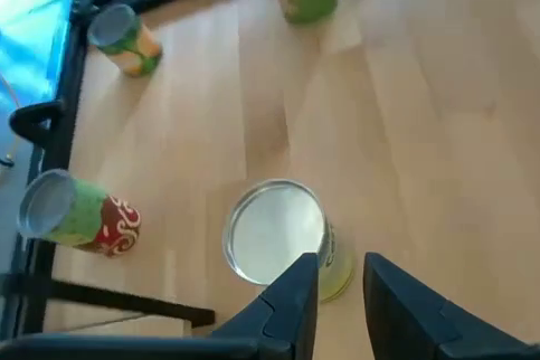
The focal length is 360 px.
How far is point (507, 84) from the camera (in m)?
0.313
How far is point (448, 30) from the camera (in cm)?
35.1
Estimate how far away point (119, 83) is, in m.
0.485
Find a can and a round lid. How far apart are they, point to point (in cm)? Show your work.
Can: at (277, 227), depth: about 22.7 cm
Round lid: at (47, 201), depth: about 32.2 cm
Offset in the image plane: about 21.5 cm
Depth offset = 32.2 - 22.7 = 9.5 cm
Total distance = sqrt(offset in the image plane^2 + depth offset^2) = sqrt(21.5^2 + 9.5^2) = 23.5 cm
